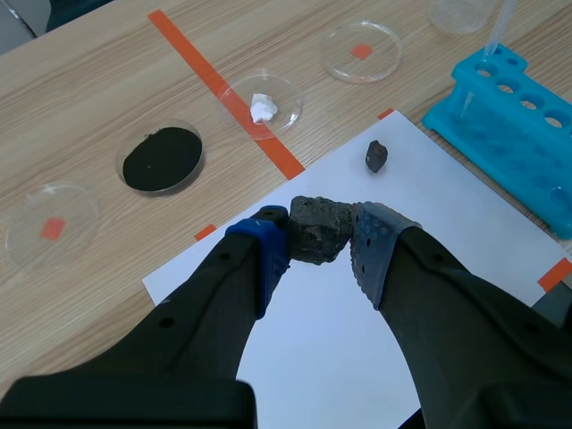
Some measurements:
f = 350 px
### From this vantage point, how far off is the point at (347,48)?
A: 24.0 in
B: 55.9 in
C: 36.6 in
D: 15.7 in
D

### From this vantage point, how far off is the point at (19,132)?
A: 15.2 in
B: 8.1 in
A

### From this vantage point, how far off is the point at (390,117)?
A: 21.8 in
B: 8.8 in
C: 13.9 in
C

